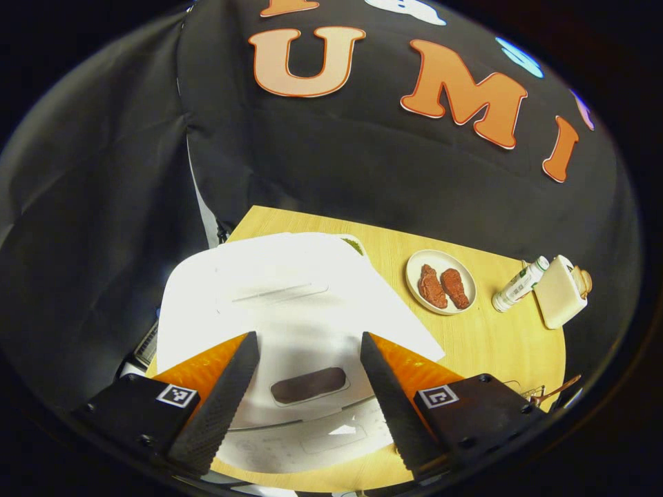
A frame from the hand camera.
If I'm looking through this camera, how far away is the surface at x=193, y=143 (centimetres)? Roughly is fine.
57 cm from the camera.
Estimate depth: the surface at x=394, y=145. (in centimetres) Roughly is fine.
48 cm.
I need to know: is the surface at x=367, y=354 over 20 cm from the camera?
No
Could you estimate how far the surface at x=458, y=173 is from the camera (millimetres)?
I'd estimate 485 mm.
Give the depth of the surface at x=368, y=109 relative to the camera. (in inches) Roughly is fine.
Estimated at 17 in.
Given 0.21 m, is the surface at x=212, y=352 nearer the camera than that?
Yes
